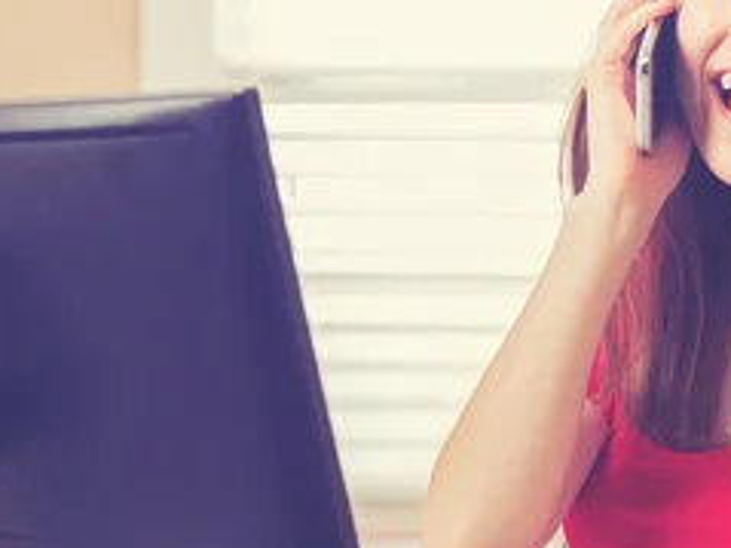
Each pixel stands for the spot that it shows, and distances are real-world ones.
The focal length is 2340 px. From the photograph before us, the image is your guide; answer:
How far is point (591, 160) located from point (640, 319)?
127mm

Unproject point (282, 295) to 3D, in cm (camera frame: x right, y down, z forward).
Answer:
(-4, 1, 106)

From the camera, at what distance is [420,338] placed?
375 centimetres

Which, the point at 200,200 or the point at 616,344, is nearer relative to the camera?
the point at 200,200

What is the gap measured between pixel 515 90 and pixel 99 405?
8.85 ft

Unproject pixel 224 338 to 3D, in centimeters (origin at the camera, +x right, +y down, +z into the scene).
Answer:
(-6, 3, 107)

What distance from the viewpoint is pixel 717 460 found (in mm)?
1678

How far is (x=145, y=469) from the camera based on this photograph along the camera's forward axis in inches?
44.4

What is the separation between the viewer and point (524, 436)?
1.72 m

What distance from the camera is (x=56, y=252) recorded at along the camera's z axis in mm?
1122

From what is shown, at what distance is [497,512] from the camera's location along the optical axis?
5.66 feet

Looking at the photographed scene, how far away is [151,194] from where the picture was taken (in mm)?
1084

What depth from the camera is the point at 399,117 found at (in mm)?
3760

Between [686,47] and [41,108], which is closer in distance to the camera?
[41,108]

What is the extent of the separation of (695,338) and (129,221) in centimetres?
77

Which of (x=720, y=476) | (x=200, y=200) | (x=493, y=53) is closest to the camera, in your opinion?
(x=200, y=200)

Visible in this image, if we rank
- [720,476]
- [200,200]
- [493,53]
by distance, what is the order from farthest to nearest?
[493,53] > [720,476] > [200,200]

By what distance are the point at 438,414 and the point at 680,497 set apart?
2.08 meters

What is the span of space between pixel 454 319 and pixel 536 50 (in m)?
0.45

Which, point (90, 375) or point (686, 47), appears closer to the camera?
point (90, 375)

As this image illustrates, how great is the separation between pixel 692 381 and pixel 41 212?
75 cm

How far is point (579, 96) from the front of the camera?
6.04 feet

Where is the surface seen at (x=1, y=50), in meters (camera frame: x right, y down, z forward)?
(-0.60, -0.37, 3.82)
